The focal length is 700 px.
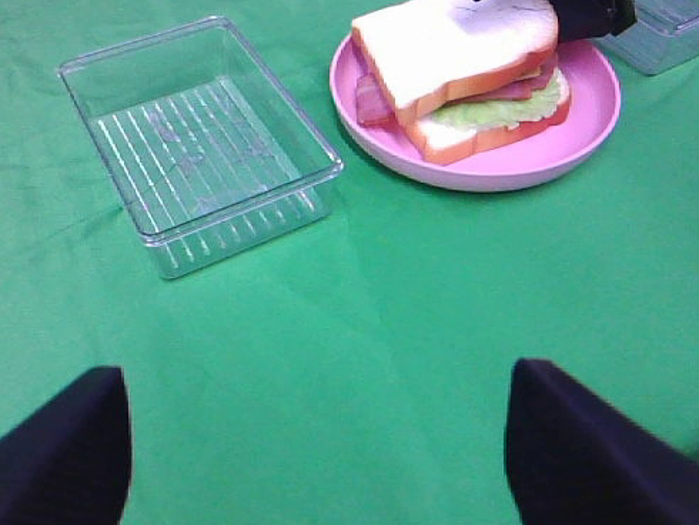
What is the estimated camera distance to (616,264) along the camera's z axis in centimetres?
45.7

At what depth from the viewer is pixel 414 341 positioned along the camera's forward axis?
41.7cm

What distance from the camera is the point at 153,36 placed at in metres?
0.518

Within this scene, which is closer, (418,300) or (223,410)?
(223,410)

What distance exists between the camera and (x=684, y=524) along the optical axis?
0.244 feet

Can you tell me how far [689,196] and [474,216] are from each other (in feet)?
0.492

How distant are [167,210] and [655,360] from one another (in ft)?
1.034

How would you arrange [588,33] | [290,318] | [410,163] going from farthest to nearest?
[588,33]
[410,163]
[290,318]

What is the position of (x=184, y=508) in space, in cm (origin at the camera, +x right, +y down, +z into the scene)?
(-8.2, 12.2, 35.4)

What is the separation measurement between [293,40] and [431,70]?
0.537ft

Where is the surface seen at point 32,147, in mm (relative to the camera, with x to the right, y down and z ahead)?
(-233, -84, 506)

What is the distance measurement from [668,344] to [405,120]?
0.219 m

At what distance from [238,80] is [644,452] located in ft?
1.638

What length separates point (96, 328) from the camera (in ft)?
1.359

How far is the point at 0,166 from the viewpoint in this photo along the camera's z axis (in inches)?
19.44

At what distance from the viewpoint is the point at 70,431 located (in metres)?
0.093

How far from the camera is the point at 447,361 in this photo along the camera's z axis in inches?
16.14

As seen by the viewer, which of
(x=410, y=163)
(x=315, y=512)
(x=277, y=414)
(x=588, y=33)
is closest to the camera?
(x=315, y=512)

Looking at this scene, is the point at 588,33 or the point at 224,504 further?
the point at 588,33

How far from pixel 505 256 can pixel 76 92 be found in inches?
12.95

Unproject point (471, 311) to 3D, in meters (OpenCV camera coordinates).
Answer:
(0.073, 0.029, 0.431)

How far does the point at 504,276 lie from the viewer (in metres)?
0.448

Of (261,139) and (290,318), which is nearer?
(290,318)
